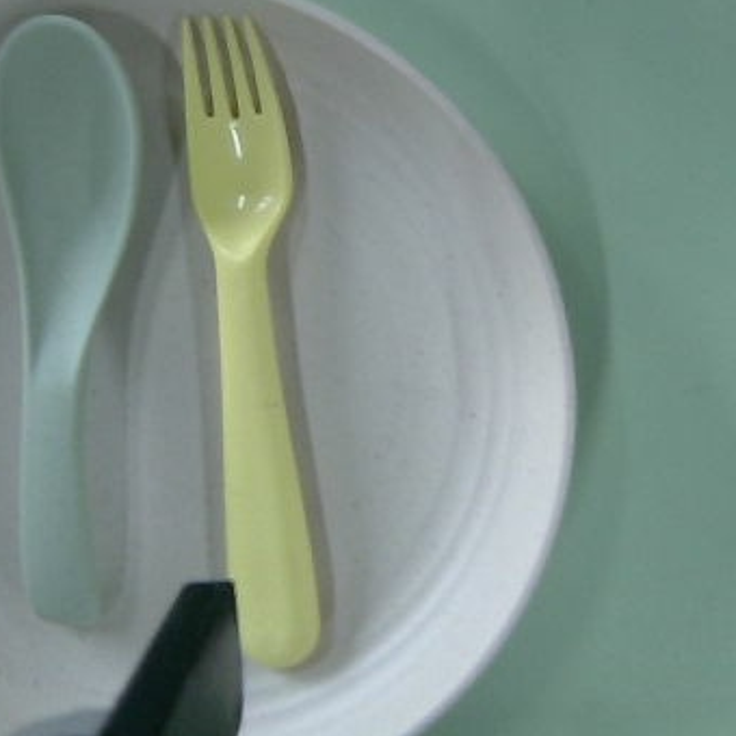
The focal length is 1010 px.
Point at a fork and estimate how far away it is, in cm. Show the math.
Location: (234, 124)
Opposite edges: (225, 18), (290, 666)
Size in the image = sqrt((290 - 225)^2 + (666 - 18)^2) = 651 px
True size ≈ 16.2 cm
Distance from the camera = focal length * true size / size in the image = 1010 * 16.2 / 651 = 25.1 cm
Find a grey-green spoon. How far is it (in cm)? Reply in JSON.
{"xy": [61, 104], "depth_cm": 23.9}
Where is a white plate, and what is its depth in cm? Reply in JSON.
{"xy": [427, 353], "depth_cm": 25.2}
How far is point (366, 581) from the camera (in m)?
0.259
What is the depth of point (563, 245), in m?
0.256
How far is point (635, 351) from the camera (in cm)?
25.8
